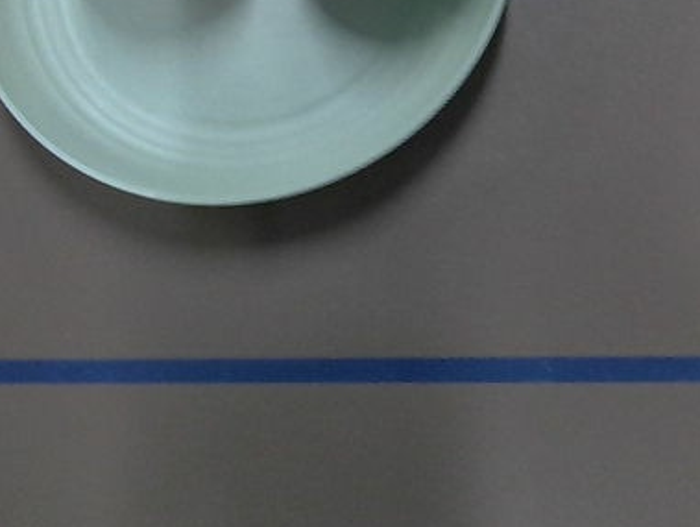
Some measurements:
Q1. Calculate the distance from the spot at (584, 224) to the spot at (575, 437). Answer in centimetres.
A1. roughly 8.3 cm

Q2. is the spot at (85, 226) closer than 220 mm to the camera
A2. nope

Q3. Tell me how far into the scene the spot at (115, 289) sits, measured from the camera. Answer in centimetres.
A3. roughly 35.7 cm

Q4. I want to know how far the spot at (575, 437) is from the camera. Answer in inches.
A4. roughly 13.3 in

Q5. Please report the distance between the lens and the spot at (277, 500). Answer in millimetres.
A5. roughly 346 mm

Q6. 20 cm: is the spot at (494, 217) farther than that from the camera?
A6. yep

